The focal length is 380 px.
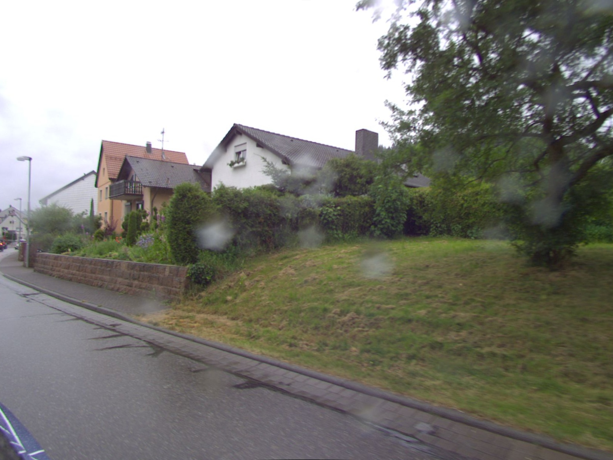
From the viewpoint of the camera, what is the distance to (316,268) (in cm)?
883

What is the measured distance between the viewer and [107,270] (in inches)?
469

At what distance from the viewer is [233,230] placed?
10.1 meters

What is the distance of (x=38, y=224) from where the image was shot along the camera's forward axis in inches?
1299

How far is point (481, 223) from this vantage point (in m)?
13.5

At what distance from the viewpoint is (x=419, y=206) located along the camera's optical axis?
1518 centimetres

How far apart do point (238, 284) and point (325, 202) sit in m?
4.95

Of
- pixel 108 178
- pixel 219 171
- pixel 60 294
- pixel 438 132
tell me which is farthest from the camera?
pixel 108 178

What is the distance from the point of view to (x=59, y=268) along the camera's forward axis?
15.3 m

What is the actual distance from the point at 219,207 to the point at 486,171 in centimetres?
677

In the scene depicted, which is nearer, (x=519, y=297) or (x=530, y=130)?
(x=519, y=297)

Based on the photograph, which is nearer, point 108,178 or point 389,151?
point 389,151

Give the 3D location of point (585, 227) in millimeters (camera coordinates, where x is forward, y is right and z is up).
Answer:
(6177, 4535, 37)

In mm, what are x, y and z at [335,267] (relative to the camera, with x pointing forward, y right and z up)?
(8598, 638, -818)

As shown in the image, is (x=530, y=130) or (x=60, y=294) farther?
(x=60, y=294)

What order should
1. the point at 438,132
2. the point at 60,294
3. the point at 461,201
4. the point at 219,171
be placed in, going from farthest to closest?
the point at 219,171
the point at 461,201
the point at 60,294
the point at 438,132

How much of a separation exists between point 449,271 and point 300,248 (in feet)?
16.9

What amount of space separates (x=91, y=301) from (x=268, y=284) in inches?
186

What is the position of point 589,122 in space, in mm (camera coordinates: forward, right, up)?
(6466, 4814, 1783)

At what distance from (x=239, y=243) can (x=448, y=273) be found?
5.57 metres

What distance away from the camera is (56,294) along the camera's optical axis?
11.1m

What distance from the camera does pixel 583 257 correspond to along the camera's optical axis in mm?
6507

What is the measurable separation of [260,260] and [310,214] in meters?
2.68
